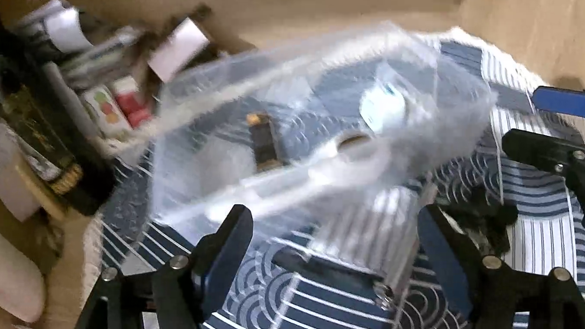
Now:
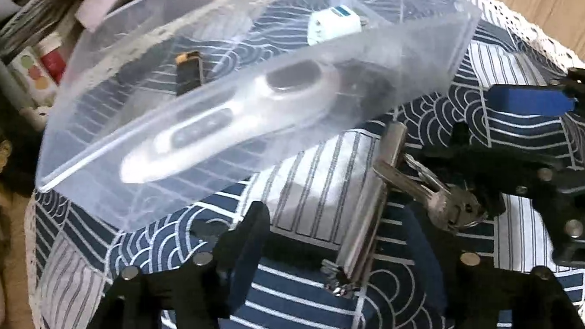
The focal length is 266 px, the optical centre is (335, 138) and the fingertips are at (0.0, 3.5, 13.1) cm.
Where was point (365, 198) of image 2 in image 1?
[406, 240]
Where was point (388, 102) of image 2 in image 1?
[424, 167]
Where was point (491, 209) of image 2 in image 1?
[498, 248]
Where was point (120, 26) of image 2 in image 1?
[194, 82]
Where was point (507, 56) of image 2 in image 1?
[524, 118]
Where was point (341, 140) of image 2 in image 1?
[388, 196]
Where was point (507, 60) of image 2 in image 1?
[524, 120]
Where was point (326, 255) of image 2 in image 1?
[376, 278]
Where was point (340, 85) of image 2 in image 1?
[389, 154]
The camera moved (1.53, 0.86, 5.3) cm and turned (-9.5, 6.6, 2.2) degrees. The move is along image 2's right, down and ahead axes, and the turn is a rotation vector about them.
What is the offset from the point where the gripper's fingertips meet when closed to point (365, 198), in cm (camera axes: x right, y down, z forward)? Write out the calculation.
Match in image 1: (406, 240)
Lens distortion: too large to triangulate
Depth by eye: about 13.1 cm
Right of the camera = (x - centre x) * depth / focal length = (365 - 335) * 13.1 / 266 = 1.5 cm
Down from the camera = (y - centre y) * depth / focal length = (198 - 138) * 13.1 / 266 = 3.0 cm
From the fingertips = (right, down, depth) - fingertips = (1.5, 3.0, 13.1) - (0.0, 3.5, 13.1) = (1.5, -0.5, 0.0) cm
Between the fingers? yes
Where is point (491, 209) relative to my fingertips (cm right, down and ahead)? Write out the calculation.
Match in image 1: (498, 248)
Lens distortion: too large to triangulate
Depth by eye: about 13.5 cm
Right of the camera: about 9.4 cm
Down from the camera: about 4.2 cm
From the fingertips = (right, down, depth) - fingertips = (9.4, 4.2, 13.5) - (0.0, 3.5, 13.1) = (9.4, 0.7, 0.4) cm
Between the fingers? no
